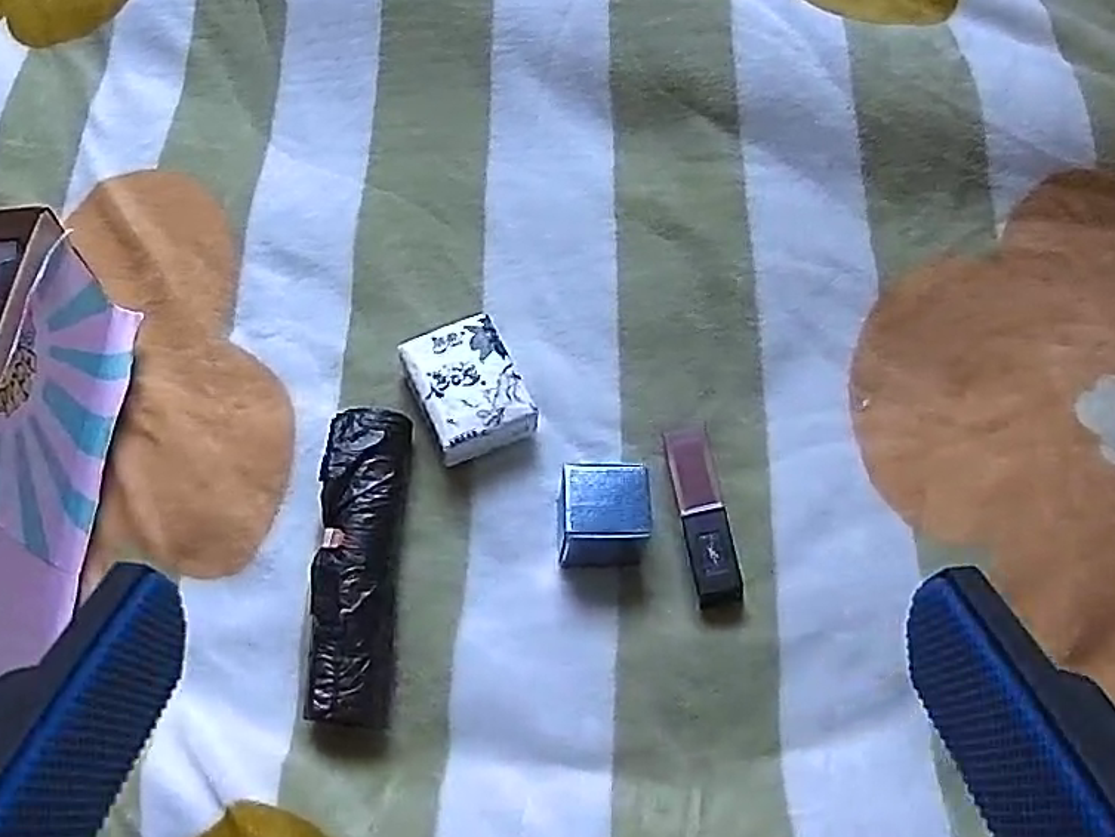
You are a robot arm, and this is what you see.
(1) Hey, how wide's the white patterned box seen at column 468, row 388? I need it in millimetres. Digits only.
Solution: 49
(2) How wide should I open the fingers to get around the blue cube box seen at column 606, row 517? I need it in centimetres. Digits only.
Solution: 3.9
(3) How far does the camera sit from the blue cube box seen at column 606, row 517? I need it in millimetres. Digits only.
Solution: 370
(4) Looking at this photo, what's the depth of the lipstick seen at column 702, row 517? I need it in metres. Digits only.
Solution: 0.382
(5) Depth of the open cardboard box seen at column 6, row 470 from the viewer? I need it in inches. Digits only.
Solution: 13.4
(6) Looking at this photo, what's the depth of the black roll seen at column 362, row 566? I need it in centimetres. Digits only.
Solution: 37.6
